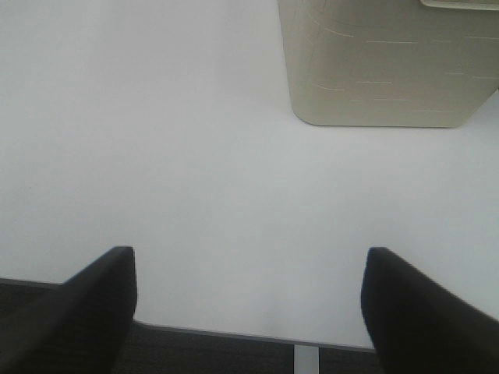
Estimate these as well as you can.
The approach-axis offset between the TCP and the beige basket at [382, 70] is 28.1cm.
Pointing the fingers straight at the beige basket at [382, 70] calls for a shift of 13.3cm right and 3.1cm up.
